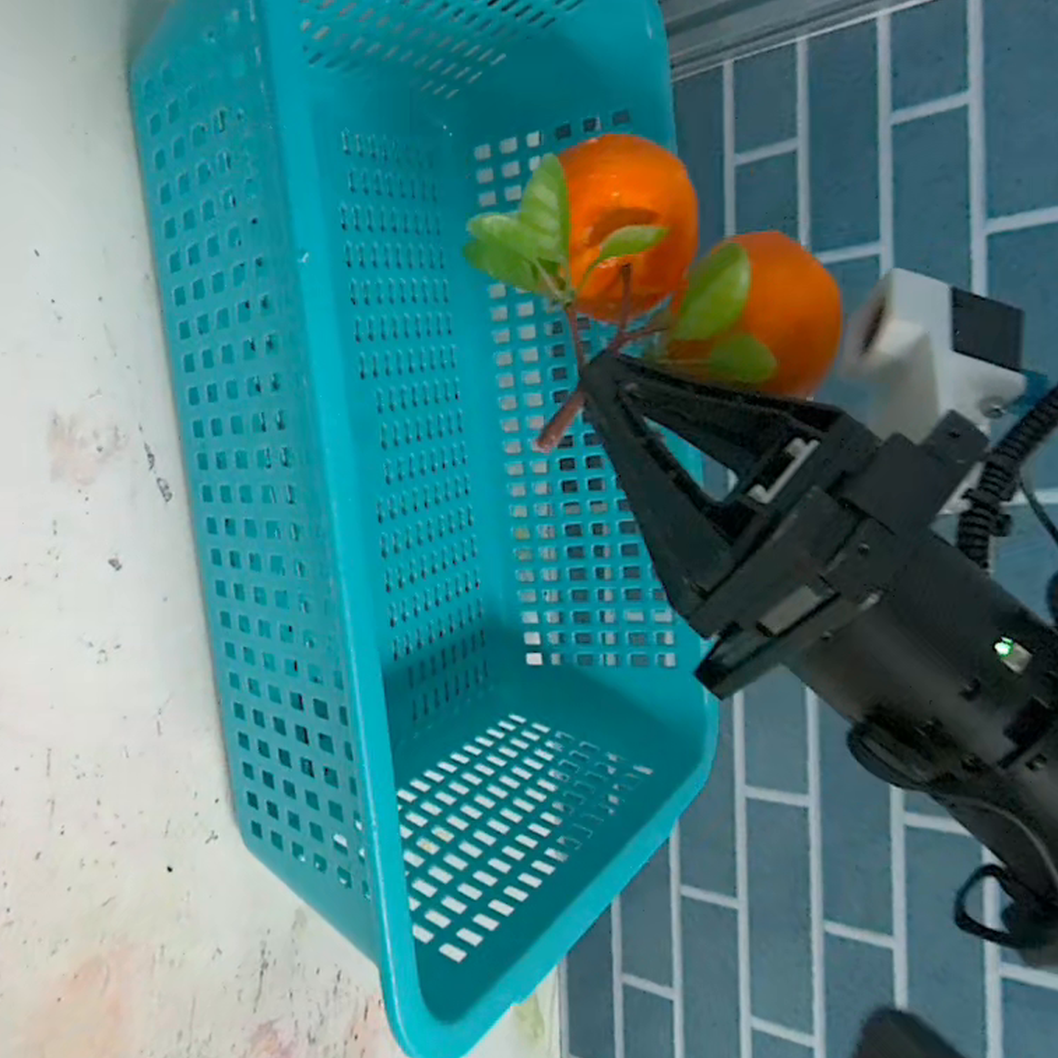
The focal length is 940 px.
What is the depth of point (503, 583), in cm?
50.5
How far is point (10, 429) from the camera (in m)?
0.296
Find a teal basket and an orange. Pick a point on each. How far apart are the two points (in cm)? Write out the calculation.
Teal basket: at (407, 31), depth ≈ 38.5 cm
Orange: at (631, 182), depth ≈ 32.9 cm
Offset in the image plane ≈ 10.8 cm
Depth offset = 38.5 - 32.9 = 5.6 cm
Straight-line distance = √(offset in the image plane² + depth offset²) = √(10.8² + 5.6²) = 12.2 cm
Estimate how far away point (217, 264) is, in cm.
30.0
